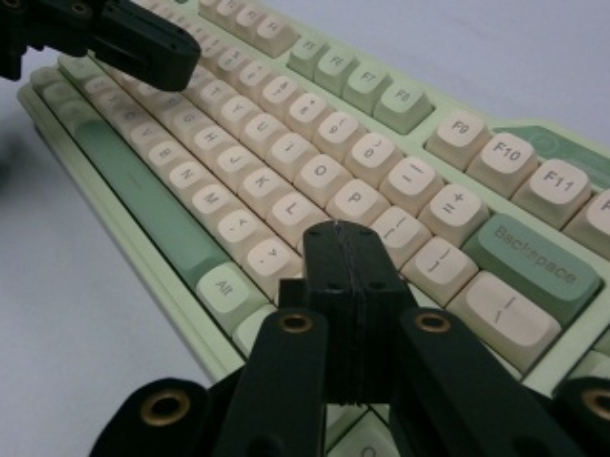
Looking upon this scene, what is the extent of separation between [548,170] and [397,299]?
9.5 cm

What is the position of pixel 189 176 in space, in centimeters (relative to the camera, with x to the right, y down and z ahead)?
(-4.8, -2.2, 17.3)

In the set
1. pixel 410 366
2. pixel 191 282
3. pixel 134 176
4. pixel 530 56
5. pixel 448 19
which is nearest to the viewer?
pixel 410 366

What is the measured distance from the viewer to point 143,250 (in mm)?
163

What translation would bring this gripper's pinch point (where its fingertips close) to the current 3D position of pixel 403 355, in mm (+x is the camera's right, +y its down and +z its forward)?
(8, 14, -47)

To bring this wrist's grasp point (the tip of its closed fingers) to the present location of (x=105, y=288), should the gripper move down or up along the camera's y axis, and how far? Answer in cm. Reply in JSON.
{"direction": "down", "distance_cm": 2.0}

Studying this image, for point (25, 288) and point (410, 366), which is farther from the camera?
point (25, 288)

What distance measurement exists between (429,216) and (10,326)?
18.3cm

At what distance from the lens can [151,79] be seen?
0.577 ft

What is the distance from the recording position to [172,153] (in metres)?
0.182

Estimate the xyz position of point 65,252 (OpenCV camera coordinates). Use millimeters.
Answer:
(-116, 12, 199)

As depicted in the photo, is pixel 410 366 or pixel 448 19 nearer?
pixel 410 366

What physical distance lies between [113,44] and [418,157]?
130mm

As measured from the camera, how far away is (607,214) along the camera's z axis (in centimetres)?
12.5

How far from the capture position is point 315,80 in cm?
19.3

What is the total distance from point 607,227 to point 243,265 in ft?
0.380

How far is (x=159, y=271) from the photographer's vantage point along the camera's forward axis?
6.17 inches

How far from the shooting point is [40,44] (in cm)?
16.1

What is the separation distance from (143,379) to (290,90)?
135 mm

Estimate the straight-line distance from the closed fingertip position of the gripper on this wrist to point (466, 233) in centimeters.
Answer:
5.2

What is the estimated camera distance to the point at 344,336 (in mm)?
74

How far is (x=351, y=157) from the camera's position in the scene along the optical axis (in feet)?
0.525

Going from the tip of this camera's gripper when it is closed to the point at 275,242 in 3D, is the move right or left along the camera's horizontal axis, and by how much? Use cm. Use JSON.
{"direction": "left", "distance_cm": 1.8}

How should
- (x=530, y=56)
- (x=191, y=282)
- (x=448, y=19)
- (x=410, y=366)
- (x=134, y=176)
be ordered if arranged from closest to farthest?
(x=410, y=366), (x=191, y=282), (x=134, y=176), (x=530, y=56), (x=448, y=19)

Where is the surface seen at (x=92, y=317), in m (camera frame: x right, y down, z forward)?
(-0.091, 0.038, 0.176)

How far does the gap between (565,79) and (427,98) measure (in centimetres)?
9.0

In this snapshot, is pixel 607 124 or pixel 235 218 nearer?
pixel 235 218
